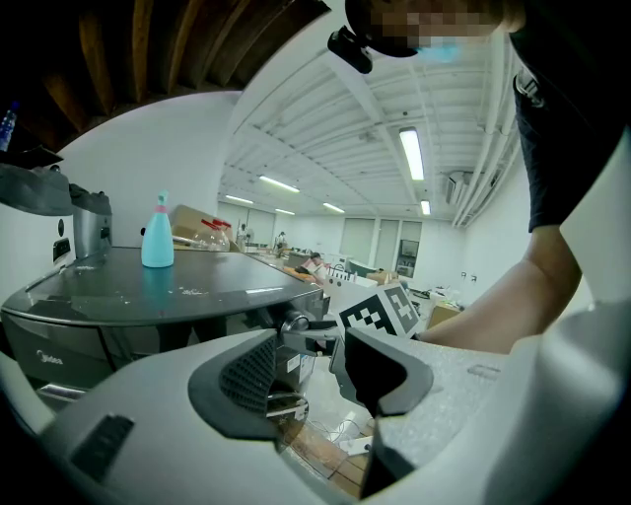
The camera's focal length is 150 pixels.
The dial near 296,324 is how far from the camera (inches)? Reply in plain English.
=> Looking through the camera, the dial near 296,324 is about 10.1 inches away.
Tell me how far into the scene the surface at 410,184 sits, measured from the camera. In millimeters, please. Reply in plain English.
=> The depth of the surface at 410,184 is 2637 millimeters.
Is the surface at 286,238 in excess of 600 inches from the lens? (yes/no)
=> no
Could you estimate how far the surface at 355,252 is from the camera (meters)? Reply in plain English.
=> From the viewpoint of this photo, the surface at 355,252 is 5.242 meters away.
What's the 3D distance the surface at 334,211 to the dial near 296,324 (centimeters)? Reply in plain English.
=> The 3D distance between the surface at 334,211 and the dial near 296,324 comes to 533.6 centimeters.
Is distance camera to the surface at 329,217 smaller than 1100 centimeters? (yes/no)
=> yes
